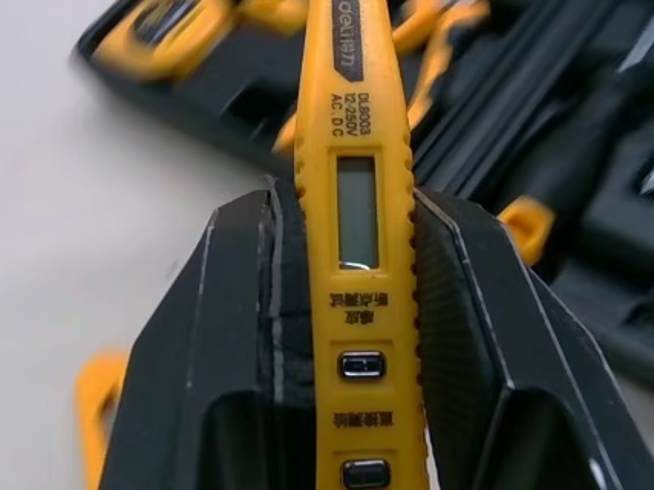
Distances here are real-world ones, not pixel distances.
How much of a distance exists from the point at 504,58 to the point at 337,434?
0.184 m

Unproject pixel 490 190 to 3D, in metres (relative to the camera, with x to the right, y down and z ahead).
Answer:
(0.055, -0.018, 0.205)

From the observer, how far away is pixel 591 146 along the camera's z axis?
20.2 centimetres

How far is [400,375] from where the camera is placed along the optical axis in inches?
2.90

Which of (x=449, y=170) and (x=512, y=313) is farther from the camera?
(x=449, y=170)

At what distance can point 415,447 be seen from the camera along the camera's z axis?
7.3cm

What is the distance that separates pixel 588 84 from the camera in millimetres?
216

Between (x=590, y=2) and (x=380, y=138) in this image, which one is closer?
(x=380, y=138)

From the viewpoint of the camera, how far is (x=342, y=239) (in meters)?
0.078

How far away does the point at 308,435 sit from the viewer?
0.198 feet

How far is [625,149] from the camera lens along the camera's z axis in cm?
20.5

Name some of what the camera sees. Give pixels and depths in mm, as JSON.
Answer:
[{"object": "yellow tester pen", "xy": [349, 114], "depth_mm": 83}]

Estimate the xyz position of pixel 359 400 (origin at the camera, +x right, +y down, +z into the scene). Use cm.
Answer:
(0.4, 1.9, 7.3)

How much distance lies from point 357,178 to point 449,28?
177 mm

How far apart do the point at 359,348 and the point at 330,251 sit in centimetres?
1.3

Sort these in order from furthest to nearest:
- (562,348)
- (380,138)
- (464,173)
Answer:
(464,173) > (380,138) > (562,348)

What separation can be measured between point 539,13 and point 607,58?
3.1 cm

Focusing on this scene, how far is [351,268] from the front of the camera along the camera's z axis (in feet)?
0.251
